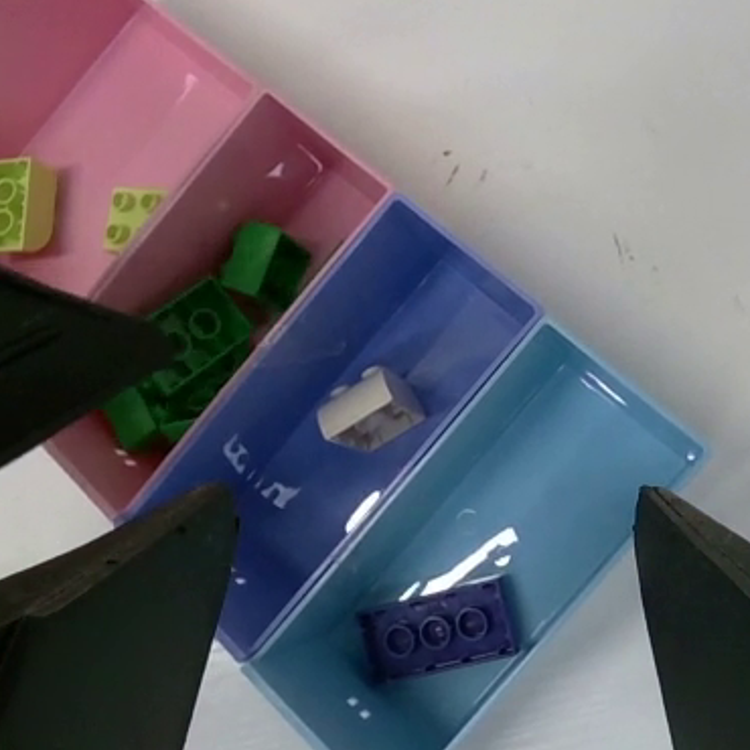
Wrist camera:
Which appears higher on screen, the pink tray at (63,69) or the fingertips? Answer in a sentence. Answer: The pink tray at (63,69) is higher in the photo.
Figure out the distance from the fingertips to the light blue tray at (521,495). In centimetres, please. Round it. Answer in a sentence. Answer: It's 19 centimeters.
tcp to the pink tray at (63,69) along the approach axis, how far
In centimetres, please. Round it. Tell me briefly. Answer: Looks like 31 centimeters.
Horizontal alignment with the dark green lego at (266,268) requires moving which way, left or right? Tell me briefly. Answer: My answer: left.
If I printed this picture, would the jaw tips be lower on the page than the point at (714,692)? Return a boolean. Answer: False.
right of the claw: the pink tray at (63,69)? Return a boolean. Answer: false
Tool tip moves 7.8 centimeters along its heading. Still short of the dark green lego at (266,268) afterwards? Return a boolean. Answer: true
